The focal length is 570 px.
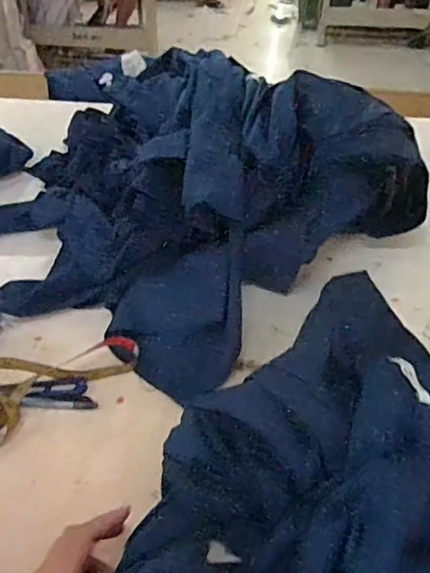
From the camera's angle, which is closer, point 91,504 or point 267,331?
point 91,504

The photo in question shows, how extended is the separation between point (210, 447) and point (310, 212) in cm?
35.9

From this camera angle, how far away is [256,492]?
0.44m

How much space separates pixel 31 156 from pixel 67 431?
590 millimetres

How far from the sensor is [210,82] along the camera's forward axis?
0.82 meters

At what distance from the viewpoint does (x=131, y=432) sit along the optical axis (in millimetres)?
539

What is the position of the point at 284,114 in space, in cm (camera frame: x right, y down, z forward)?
(8.6, -21.3, 73.0)

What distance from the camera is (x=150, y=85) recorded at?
0.94 meters

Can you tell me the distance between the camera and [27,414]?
54.7cm

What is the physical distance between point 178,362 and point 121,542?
0.670ft

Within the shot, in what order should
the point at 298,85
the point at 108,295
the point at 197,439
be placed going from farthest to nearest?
the point at 298,85 > the point at 108,295 > the point at 197,439

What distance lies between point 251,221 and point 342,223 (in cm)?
13.3

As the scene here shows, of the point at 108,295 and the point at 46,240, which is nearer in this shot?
the point at 108,295

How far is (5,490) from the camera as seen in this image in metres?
0.48

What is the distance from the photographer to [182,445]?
1.542ft

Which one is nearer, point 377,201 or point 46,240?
point 377,201

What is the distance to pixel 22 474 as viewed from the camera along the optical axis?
0.50 metres

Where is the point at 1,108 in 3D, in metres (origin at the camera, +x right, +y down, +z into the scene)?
(-0.448, -0.371, 1.191)

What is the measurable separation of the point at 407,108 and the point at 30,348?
1.18 m

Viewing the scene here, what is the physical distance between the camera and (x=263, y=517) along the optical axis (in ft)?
1.39

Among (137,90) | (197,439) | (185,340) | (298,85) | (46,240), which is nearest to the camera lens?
(197,439)

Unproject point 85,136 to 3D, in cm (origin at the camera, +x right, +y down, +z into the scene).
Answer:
(-21.3, -24.4, 93.6)

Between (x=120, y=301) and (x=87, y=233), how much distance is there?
0.14 meters
